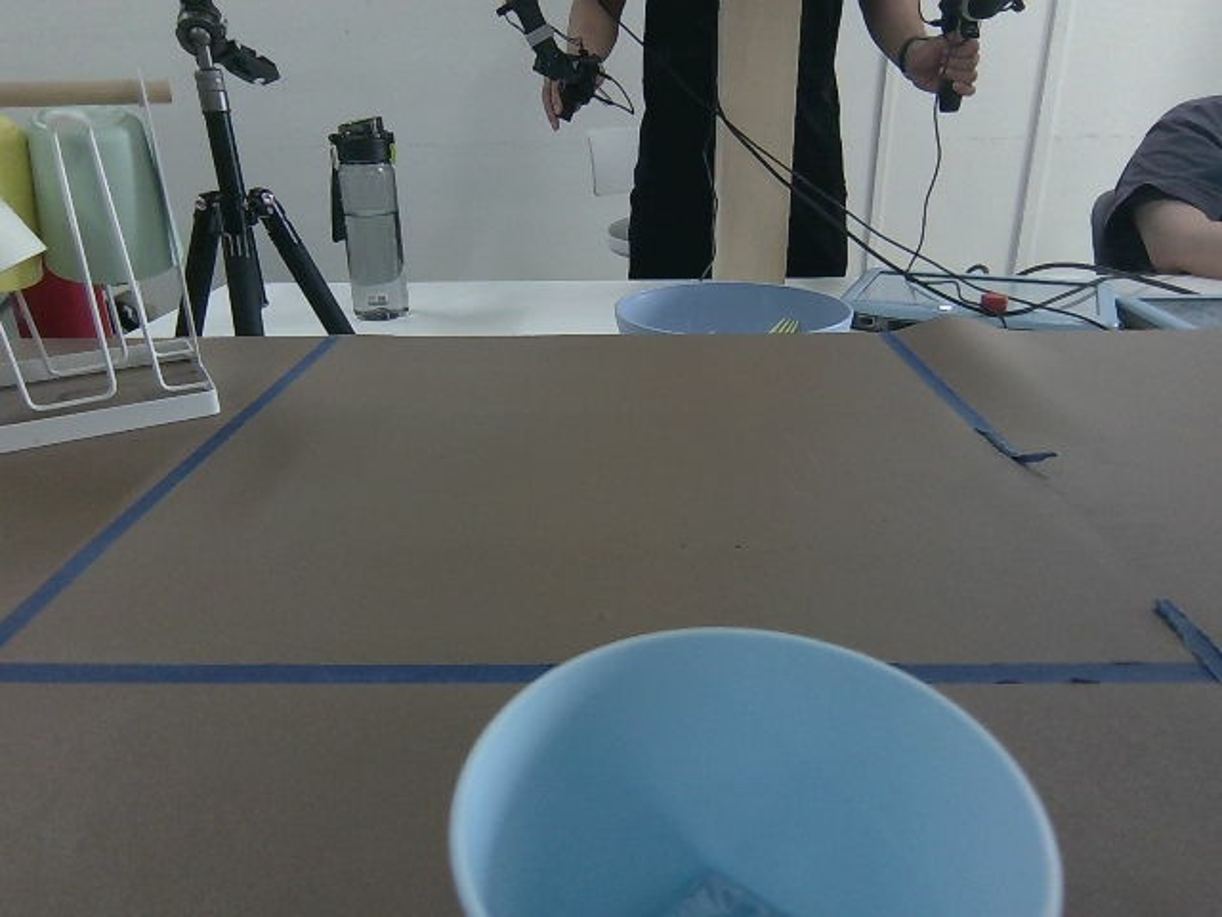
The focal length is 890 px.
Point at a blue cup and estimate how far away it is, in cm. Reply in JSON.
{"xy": [707, 772], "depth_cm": 16.3}
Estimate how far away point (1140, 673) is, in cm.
27.7
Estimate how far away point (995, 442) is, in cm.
44.6
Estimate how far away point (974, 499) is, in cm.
39.1
